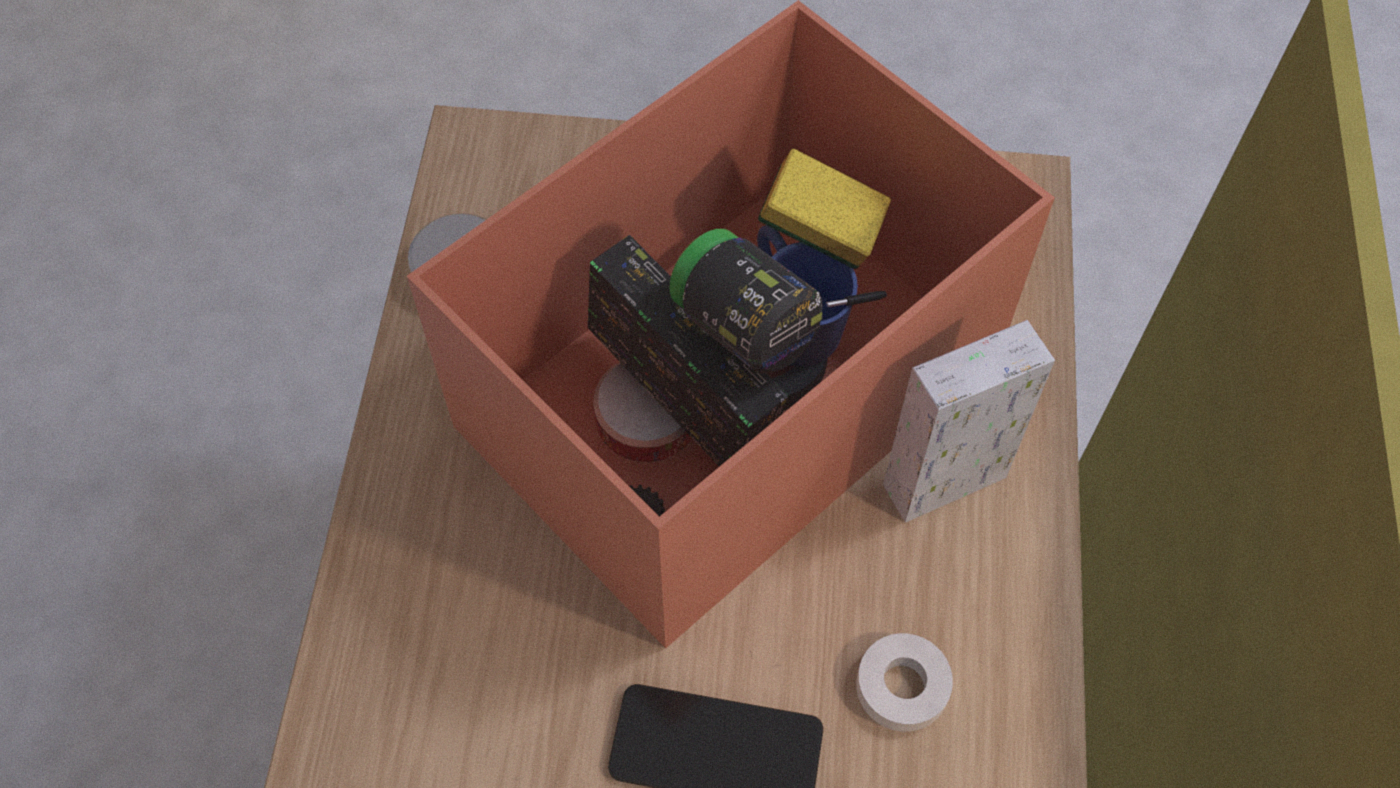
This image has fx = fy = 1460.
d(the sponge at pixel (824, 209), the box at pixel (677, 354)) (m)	0.167
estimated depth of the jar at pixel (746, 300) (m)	1.004
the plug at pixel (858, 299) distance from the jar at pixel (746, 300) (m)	0.153
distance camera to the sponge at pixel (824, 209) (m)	1.122
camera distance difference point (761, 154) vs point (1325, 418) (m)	0.203
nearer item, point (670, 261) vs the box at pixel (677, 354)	box at pixel (677, 354)
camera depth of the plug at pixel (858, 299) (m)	1.127
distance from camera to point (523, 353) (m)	1.188
